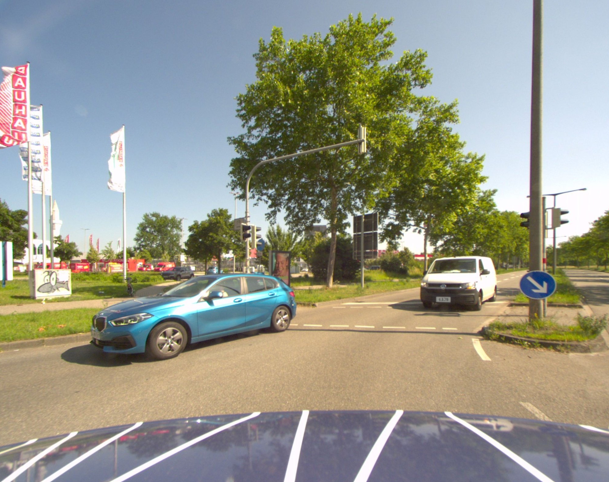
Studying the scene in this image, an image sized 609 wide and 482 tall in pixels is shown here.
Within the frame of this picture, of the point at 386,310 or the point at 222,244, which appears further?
the point at 222,244

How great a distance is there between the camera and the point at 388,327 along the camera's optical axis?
24.2 ft

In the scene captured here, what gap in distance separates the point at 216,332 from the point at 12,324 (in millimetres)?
6009

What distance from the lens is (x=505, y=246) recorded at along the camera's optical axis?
55.9 metres

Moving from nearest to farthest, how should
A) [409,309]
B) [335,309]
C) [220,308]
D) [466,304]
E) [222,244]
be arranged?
[220,308] < [466,304] < [409,309] < [335,309] < [222,244]

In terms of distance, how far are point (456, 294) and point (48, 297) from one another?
53.0 ft

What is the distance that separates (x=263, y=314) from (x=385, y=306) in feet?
23.2

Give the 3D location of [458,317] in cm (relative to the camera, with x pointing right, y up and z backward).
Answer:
(492, -245, -859)

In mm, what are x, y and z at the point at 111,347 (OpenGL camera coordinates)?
(-2977, -1641, -4156)

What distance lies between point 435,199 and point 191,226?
865 inches

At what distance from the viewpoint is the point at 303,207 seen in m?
18.0

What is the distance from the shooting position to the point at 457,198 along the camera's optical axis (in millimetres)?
22278

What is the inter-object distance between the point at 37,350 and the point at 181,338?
3.31m

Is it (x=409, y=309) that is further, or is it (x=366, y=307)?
(x=366, y=307)

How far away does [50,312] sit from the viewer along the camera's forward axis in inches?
383

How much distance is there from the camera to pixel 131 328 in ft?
14.0

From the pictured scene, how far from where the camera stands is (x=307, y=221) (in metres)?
19.0

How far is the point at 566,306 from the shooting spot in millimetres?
9564

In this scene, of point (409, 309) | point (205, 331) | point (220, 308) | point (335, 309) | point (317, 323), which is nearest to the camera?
point (205, 331)

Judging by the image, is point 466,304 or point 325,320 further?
point 466,304

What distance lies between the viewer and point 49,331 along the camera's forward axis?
620 cm

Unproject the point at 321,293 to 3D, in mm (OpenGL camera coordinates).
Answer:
(916, -2788, -14359)

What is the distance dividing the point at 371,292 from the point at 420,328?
29.9ft
